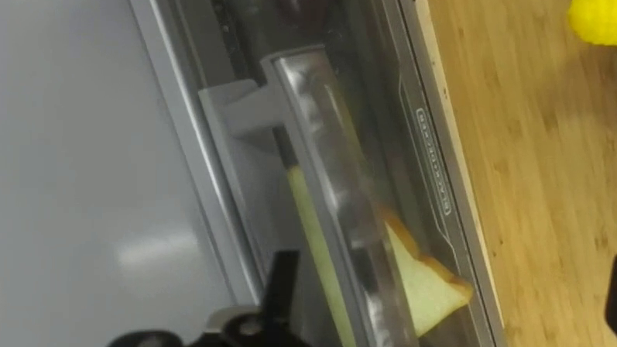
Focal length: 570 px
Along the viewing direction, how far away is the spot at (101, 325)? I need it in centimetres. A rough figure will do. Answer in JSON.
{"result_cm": 26}

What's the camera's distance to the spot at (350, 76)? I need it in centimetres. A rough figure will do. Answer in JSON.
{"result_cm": 36}

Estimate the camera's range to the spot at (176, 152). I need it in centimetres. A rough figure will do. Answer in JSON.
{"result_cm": 21}

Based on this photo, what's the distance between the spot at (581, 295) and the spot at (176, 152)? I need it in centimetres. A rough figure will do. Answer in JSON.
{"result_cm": 31}

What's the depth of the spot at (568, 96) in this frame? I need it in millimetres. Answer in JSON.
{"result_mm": 360}

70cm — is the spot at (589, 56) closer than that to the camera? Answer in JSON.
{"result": true}

